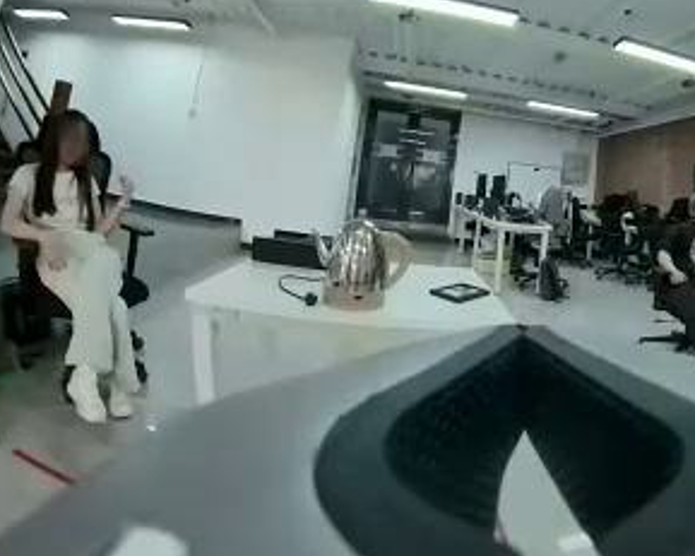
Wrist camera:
<question>How much further from the camera does the surface at 296,126 appear to be than the kettle seen at 354,263?</question>
<answer>3.38 metres</answer>
<question>Say the depth of the surface at 203,323.</question>
<answer>0.97 metres</answer>
<question>Estimate how far from the lens the surface at 393,186 is.</question>
<answer>5.08 metres</answer>
